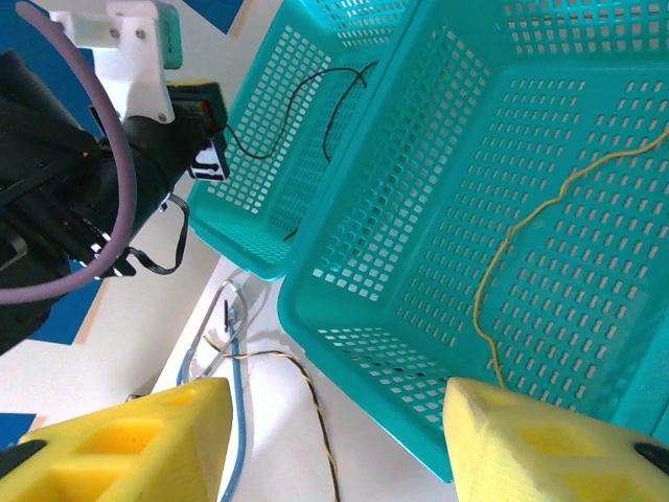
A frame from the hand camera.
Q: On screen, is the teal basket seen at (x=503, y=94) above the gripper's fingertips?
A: Yep.
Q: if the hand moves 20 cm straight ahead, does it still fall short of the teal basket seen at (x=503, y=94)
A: Yep
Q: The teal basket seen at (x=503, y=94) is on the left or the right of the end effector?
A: Right, that's it.
